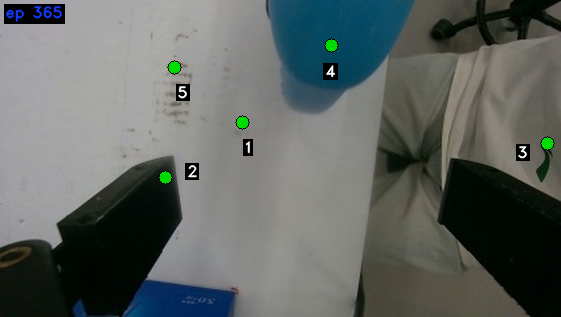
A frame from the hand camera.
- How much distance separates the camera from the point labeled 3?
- 0.349 m
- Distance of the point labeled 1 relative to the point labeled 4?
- 0.245 m
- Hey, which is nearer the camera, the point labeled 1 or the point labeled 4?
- the point labeled 4
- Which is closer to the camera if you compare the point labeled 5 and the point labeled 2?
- the point labeled 2
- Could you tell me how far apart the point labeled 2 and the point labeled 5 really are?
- 0.284 m
